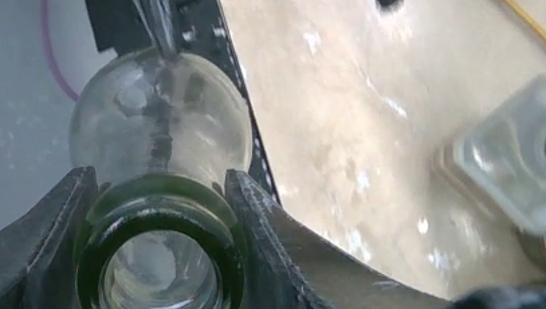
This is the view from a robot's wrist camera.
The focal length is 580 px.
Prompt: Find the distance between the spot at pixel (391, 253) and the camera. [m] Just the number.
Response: 0.521

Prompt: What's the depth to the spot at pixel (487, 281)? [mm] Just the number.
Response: 510

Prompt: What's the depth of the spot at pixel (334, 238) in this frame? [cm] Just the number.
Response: 52.7

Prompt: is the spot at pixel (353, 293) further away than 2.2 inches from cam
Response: yes

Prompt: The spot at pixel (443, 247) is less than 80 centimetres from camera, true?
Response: yes

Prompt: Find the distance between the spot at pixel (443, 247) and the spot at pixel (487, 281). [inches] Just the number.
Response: 1.6

